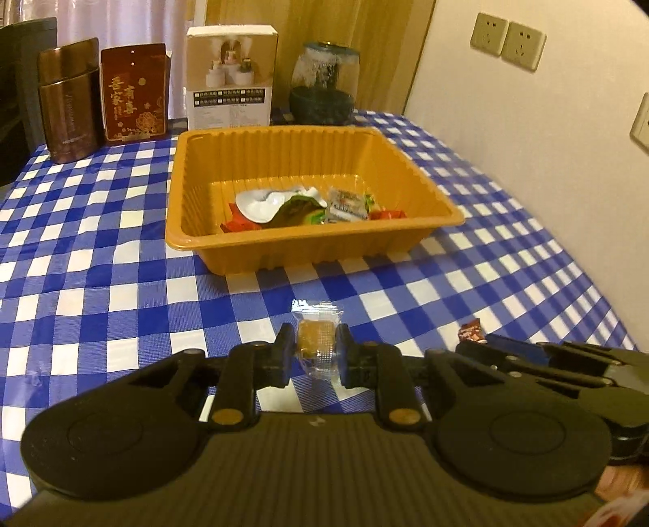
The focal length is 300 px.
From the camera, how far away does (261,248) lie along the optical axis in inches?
9.49

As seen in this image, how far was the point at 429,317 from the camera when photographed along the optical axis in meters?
0.267

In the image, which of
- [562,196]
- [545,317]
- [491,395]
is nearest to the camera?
[491,395]

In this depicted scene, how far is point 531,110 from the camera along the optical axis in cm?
40.7

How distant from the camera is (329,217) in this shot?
28.8 centimetres

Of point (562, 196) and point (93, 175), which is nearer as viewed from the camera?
point (93, 175)

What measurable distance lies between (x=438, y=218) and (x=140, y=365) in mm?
286

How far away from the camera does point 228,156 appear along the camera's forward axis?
35.6cm

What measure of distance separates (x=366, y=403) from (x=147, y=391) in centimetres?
17.7

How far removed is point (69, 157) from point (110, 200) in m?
0.174

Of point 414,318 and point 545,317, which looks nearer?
point 414,318

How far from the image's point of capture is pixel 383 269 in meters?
0.302

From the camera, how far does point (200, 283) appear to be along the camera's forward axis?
25.4 centimetres

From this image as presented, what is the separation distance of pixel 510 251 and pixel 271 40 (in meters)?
0.460

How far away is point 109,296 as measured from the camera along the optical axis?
221 millimetres

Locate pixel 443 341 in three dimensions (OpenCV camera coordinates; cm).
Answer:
(11.5, 7.6, 24.9)

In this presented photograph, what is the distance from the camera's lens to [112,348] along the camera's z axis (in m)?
0.189

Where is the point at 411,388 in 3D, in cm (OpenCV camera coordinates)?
(2.4, 3.4, 7.0)

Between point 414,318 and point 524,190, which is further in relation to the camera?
point 524,190

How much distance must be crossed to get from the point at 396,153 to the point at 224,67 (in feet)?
0.905

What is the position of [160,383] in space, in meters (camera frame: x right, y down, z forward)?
(-0.044, 0.036, 0.073)

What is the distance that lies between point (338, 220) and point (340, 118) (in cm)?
33.0

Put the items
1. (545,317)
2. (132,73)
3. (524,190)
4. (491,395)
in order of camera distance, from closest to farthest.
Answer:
(491,395) < (545,317) < (132,73) < (524,190)
